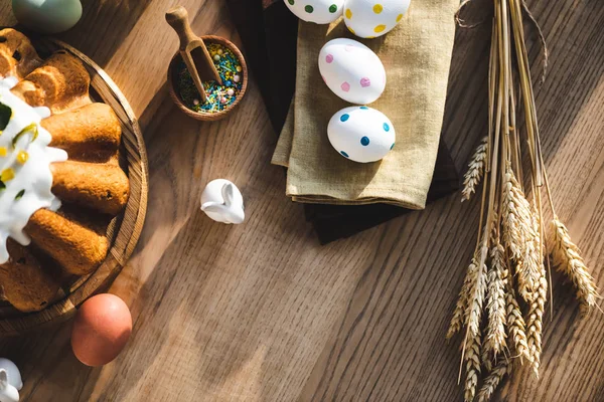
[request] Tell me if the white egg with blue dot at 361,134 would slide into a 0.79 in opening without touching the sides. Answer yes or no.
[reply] No.
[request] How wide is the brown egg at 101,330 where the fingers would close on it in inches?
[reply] 1.8 in.
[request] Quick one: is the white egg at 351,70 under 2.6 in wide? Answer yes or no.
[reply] Yes.
